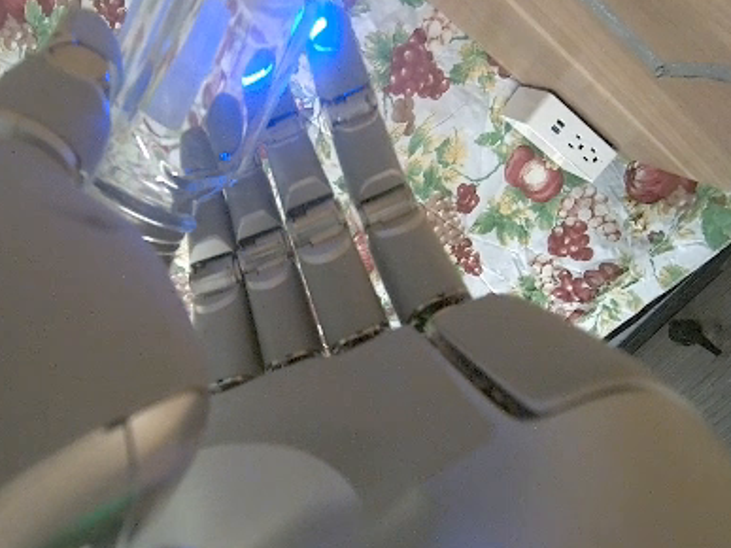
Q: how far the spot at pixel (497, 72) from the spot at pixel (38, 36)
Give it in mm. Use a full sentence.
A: A straight line from the spot at pixel (497, 72) to the spot at pixel (38, 36) would be 606 mm long.
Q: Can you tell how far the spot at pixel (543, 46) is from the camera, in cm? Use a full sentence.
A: The z-distance from the camera to the spot at pixel (543, 46) is 47.6 cm.
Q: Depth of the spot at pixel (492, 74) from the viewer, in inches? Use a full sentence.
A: The distance from the camera to the spot at pixel (492, 74) is 24.4 in.
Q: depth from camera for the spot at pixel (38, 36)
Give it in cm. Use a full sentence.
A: In this image, the depth of the spot at pixel (38, 36) is roughly 45.0 cm.
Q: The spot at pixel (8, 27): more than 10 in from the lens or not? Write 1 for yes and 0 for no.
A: 1
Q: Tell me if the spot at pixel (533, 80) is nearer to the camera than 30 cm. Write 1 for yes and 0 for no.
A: 0
